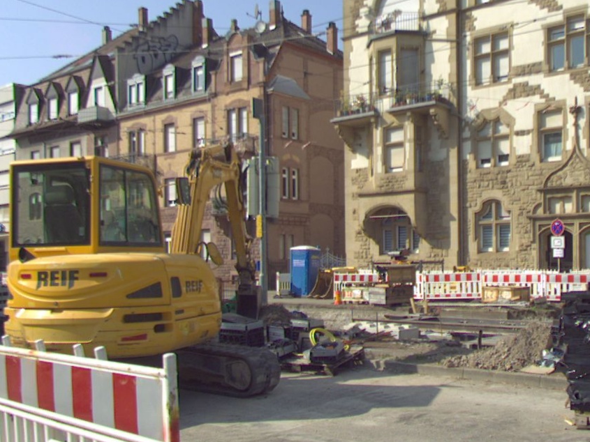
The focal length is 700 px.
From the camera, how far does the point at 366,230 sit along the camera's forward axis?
33814 millimetres

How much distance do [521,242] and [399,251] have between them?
6524 millimetres

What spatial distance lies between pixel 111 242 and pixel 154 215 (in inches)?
44.9

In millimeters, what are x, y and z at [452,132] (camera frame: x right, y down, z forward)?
(7167, -3940, 31414)

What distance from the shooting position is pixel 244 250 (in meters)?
11.6

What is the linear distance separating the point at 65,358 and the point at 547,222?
990 inches

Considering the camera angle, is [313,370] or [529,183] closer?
[313,370]

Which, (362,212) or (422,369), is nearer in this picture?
(422,369)

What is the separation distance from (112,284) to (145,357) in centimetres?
73

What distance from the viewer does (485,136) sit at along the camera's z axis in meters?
30.8

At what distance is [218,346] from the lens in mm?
8290

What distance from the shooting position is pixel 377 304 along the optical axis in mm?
20012

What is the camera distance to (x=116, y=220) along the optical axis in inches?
264

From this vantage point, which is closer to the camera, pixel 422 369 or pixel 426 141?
pixel 422 369

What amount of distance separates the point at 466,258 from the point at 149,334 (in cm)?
2596

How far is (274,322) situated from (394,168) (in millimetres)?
21913

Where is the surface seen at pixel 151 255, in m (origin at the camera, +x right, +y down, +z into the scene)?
(-1.41, 0.34, 7.08)

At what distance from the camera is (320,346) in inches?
359

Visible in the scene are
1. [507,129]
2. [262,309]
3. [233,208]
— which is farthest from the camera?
[507,129]

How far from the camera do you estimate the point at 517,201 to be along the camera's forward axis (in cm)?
2932

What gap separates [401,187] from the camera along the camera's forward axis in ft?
105

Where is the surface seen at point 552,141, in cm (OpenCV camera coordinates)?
(1127, -337, 2973)

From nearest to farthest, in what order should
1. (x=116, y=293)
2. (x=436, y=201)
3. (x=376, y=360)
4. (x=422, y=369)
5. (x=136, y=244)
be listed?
(x=116, y=293) < (x=136, y=244) < (x=422, y=369) < (x=376, y=360) < (x=436, y=201)
